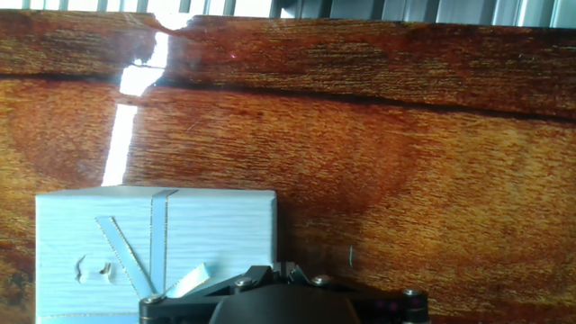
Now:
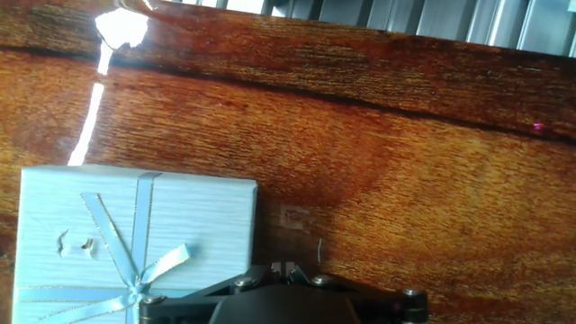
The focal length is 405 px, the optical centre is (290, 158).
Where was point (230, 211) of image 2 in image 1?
[249, 226]
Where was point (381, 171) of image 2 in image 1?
[409, 172]
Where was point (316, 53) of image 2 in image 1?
[329, 52]
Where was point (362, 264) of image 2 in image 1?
[396, 273]
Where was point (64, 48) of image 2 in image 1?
[77, 71]
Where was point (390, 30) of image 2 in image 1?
[407, 20]
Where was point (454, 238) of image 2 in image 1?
[496, 240]
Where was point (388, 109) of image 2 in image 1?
[412, 104]
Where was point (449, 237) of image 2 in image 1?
[490, 238]
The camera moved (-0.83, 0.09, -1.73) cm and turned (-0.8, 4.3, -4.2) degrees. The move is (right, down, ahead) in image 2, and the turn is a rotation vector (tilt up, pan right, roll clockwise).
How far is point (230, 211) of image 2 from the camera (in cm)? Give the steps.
In image 1: (249, 226)
Lens distortion: small
Corrected for the turn = (249, 226) rotated by (0.8, -4.3, 4.2) degrees = (213, 217)
Shift in x = 213 − 230 = -17 px
Pixels from centre = 213 − 290 = -77 px
Depth = (focal length × move right − pixels from centre × move ahead) ÷ shift = (405 × (-0.83) − (-77) × (-1.73)) ÷ (-17) = (-336.15 − 133.21) ÷ (-17) = -469.36 ÷ (-17) = 27.6 cm
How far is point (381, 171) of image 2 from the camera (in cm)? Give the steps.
In image 1: (409, 172)
Lens distortion: small
Corrected for the turn = (409, 172) rotated by (0.8, -4.3, 4.2) degrees = (376, 174)
Shift in x = 376 − 381 = -5 px, too small to triangulate
Depth by eye ≈ 33.6 cm
